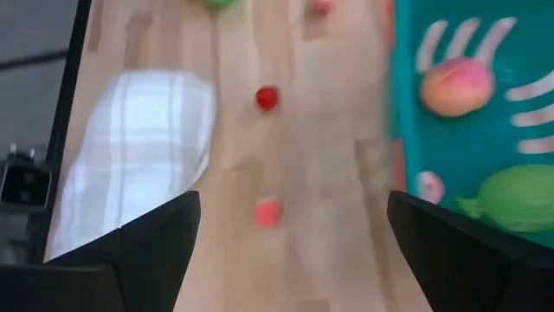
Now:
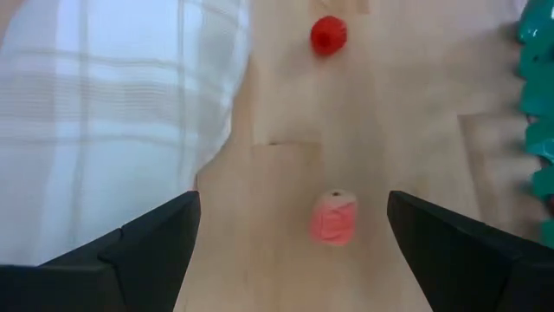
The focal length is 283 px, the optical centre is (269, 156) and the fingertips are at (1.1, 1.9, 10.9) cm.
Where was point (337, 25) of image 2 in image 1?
[270, 91]
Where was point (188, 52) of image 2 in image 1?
[174, 122]
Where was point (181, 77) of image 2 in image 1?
[171, 136]
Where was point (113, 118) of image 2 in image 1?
[140, 160]
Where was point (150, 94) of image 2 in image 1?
[157, 146]
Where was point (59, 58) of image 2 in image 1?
[111, 133]
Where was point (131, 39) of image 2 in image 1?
[147, 118]
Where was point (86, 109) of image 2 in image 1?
[124, 157]
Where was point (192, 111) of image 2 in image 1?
[177, 153]
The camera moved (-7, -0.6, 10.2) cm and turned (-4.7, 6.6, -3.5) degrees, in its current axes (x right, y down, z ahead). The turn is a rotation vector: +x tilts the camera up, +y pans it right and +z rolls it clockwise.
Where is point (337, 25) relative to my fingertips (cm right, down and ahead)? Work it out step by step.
In image 1: (270, 91)
Lens distortion: small
Corrected for the turn = (270, 91) rotated by (4.7, -6.6, 3.5) degrees = (242, 65)
Parallax in x = 242 - 337 = -95 px
Pixels from centre = 242 - 269 = -27 px
Depth = (focal length × move right - pixels from centre × move ahead) / parallax = (283 × (-7) - (-27) × 10.2) / (-95) = (-1981 - (-275.4)) / (-95) = -1705.6 / (-95) = 18.0 cm
Right of the camera = (x - centre x) × depth / focal length = (337 - 269) × 18.0 / 283 = 4.3 cm
Down from the camera = (y - centre y) × depth / focal length = (25 - 156) × 18.0 / 283 = -8.3 cm
From the fingertips = (right, down, depth) - fingertips = (4.3, -8.3, 18.0) - (1.1, 1.9, 10.9) = (3.2, -10.2, 7.1) cm
Between the fingers? no
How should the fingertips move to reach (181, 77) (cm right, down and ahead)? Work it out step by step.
In image 1: (171, 136)
Lens distortion: small
Corrected for the turn = (171, 136) rotated by (4.7, -6.6, 3.5) degrees = (134, 104)
Parallax in x = 134 - 181 = -47 px
Pixels from centre = 134 - 269 = -135 px
Depth = (focal length × move right - pixels from centre × move ahead) / parallax = (283 × (-7) - (-135) × 10.2) / (-47) = (-1981 - (-1377)) / (-47) = -604 / (-47) = 12.9 cm
Right of the camera = (x - centre x) × depth / focal length = (181 - 269) × 12.9 / 283 = -4.0 cm
Down from the camera = (y - centre y) × depth / focal length = (77 - 156) × 12.9 / 283 = -3.6 cm
From the fingertips = (right, down, depth) - fingertips = (-4.0, -3.6, 12.9) - (1.1, 1.9, 10.9) = (-5.1, -5.5, 2.0) cm
Between the fingers? no
